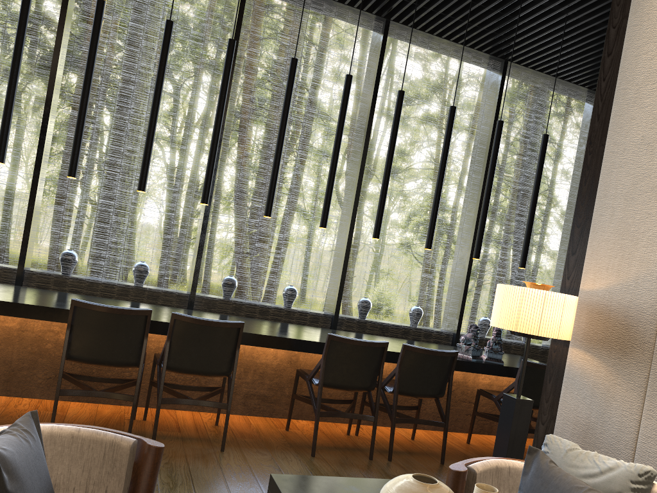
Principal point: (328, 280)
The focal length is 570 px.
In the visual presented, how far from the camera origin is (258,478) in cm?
325

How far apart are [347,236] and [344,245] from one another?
108mm

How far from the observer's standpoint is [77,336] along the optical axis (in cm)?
338

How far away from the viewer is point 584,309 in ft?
9.19

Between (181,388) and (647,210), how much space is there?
3.01m

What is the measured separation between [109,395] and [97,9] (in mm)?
2660

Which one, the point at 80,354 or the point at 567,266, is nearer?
the point at 567,266

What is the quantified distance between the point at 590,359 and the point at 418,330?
3.68 m

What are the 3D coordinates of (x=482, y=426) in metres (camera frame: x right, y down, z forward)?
(1.42, 1.35, 5.24)

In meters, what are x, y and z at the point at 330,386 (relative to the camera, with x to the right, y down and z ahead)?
(0.01, 0.74, 3.95)

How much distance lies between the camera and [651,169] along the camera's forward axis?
2.56 metres

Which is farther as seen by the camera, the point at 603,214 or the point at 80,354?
the point at 80,354

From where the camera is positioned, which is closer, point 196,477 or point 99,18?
point 196,477

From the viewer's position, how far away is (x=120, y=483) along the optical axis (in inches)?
74.8

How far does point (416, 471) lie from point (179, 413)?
1.79 metres

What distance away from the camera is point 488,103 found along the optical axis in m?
6.46

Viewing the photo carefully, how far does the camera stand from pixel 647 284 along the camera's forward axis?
248 cm

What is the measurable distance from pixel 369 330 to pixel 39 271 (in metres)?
3.29

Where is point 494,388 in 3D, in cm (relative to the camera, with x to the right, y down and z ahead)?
(153, 100, 525)

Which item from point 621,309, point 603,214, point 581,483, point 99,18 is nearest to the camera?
point 581,483

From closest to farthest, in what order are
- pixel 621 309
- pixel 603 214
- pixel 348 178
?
pixel 621 309, pixel 603 214, pixel 348 178

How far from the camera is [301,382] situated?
464 centimetres

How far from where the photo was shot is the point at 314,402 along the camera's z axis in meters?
3.90
